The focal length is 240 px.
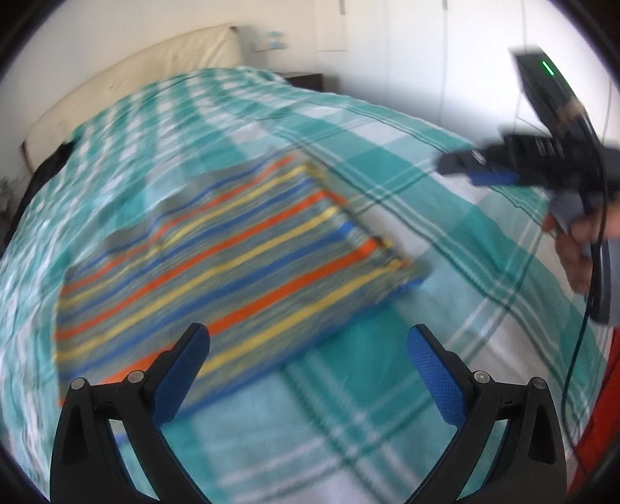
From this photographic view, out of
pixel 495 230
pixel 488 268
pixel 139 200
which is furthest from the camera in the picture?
pixel 139 200

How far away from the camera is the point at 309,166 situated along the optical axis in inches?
11.69

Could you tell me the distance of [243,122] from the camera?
49.2 cm

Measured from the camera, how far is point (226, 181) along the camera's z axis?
28.9cm

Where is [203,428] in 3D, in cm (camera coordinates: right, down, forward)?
(-7.0, 11.6, 12.1)

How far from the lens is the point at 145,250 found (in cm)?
23.8

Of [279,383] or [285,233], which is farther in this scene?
[285,233]

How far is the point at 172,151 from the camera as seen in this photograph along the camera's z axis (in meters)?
0.466

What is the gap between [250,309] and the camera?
0.181 metres

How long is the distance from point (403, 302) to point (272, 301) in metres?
0.103

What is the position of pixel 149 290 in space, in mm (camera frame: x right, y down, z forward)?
(-156, 32, 202)

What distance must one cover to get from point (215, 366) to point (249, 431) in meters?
0.053

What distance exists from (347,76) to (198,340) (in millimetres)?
1779

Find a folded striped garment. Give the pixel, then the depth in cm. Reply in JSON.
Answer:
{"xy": [232, 263], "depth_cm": 21.1}

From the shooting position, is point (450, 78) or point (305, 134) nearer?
point (305, 134)

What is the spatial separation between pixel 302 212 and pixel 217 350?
0.508 ft

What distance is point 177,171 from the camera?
13.33 inches

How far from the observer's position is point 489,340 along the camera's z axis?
0.142 m
